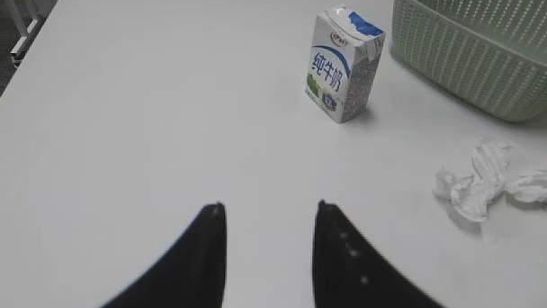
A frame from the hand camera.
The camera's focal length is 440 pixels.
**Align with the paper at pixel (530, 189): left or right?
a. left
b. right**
b

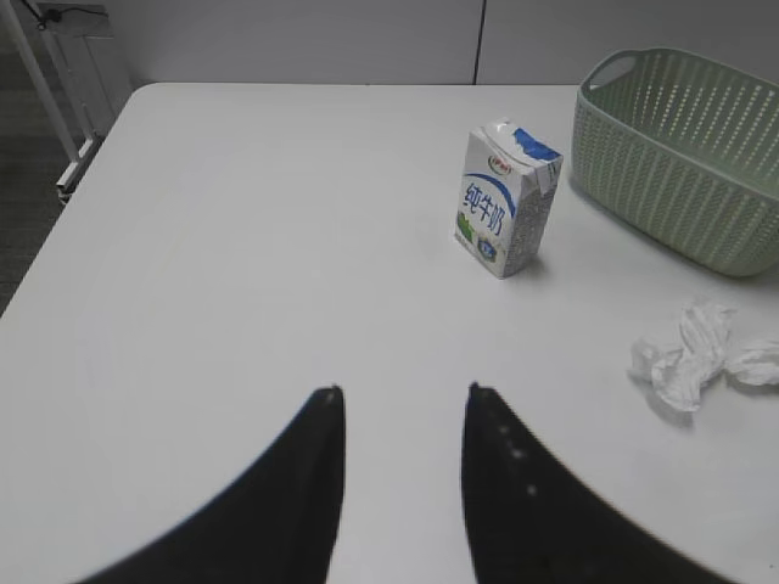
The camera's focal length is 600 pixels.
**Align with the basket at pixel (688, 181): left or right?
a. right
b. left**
a

